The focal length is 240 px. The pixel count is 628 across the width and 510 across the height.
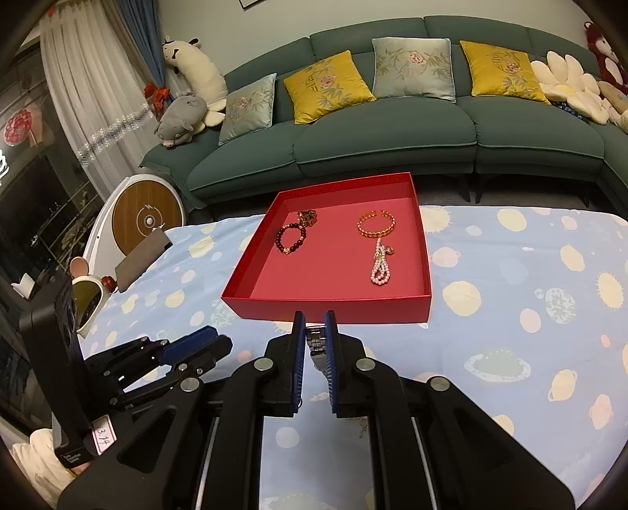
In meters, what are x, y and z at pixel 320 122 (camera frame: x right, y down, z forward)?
(0.029, -0.577, 0.949)

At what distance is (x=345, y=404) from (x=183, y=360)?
13.6 cm

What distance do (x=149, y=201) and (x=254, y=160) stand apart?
622 millimetres

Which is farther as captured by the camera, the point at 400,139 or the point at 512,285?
the point at 400,139

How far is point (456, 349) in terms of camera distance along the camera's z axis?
0.194 metres

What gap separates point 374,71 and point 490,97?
61.1cm

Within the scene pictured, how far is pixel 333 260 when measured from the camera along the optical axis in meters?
0.339

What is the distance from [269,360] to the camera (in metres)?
0.078

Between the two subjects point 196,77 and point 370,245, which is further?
point 196,77

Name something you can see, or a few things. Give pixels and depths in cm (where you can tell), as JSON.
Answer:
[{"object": "grey board", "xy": [141, 255], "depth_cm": 56.1}, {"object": "silver link bracelet", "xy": [316, 345]}, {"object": "small mirror", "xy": [88, 306]}, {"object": "green sofa", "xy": [392, 133], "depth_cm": 73.4}]

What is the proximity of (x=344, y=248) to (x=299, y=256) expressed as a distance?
0.070 m

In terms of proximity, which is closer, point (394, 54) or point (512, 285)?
point (512, 285)

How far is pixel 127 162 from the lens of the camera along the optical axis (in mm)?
1204

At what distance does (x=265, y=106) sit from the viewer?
1153 mm

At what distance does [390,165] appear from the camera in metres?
0.815

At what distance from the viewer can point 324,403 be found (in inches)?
7.95

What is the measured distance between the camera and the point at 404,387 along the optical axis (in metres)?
0.066

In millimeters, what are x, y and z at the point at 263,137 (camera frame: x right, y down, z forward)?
(-246, -562, 1051)
